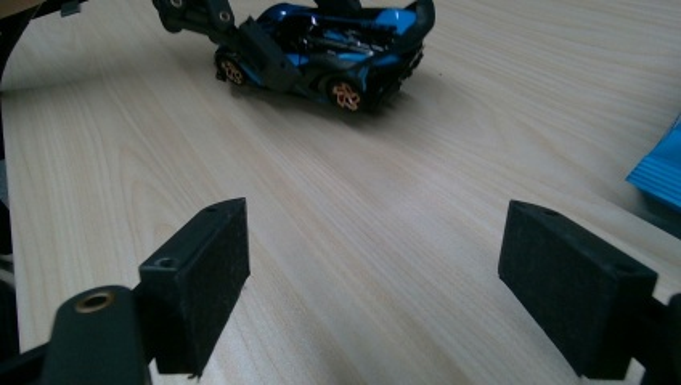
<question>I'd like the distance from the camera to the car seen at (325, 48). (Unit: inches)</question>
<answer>7.8</answer>
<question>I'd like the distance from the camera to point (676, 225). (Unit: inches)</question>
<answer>5.6</answer>
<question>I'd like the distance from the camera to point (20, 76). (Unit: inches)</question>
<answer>12.8</answer>
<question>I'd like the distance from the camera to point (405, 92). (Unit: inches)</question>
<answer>8.9</answer>
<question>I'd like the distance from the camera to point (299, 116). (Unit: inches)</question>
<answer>8.9</answer>
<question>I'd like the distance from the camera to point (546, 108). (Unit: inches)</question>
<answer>7.8</answer>
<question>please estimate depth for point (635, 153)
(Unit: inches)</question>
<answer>6.6</answer>
